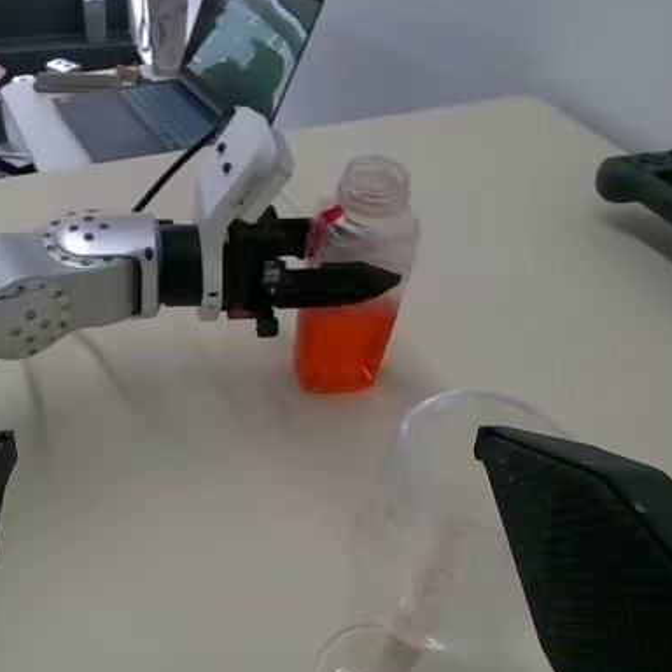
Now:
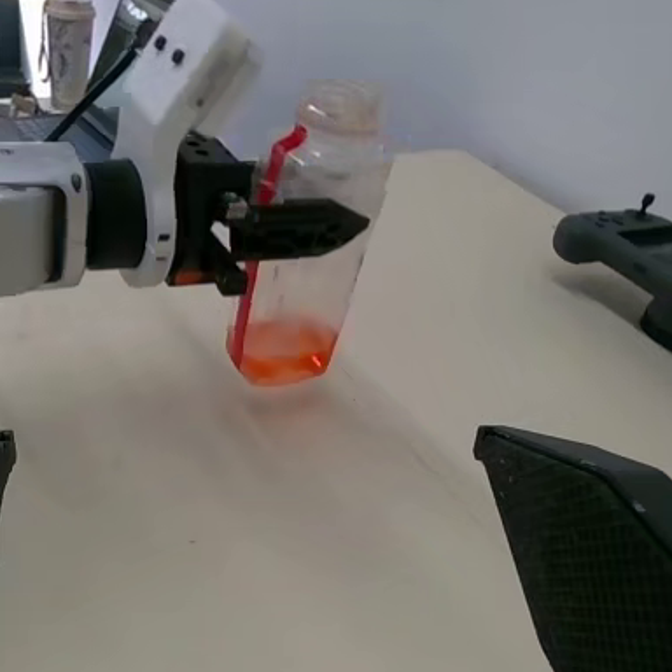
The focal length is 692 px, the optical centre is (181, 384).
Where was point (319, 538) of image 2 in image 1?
[339, 428]
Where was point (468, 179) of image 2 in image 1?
[535, 125]
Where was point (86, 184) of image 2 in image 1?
moved
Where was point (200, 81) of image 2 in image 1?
moved
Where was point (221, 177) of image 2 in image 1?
moved
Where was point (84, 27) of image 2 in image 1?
out of view
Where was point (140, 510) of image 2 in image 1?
[202, 405]
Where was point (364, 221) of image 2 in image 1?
moved
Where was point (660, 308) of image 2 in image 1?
out of view
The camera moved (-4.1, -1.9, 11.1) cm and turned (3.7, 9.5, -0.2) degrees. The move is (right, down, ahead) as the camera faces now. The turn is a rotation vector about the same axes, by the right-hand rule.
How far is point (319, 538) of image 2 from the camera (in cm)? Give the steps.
Same point in image 1: (339, 428)
Lens distortion: small
With the camera's turn undone = (339, 428) rotated by (-3.7, -9.5, 0.2) degrees = (222, 472)
Parallax in x = 222 - 319 = -97 px
Pixels from centre = 222 - 181 = 41 px
Depth = (focal length × move right - pixels from centre × move ahead) / parallax = (692 × (-4.1) - 41 × 11.1) / (-97) = (-2837.2 - 455.1) / (-97) = -3292.3 / (-97) = 33.9 cm
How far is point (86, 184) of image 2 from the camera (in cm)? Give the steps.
Same point in image 1: it moved, so can't triangulate
Depth by eye ≈ 28.3 cm
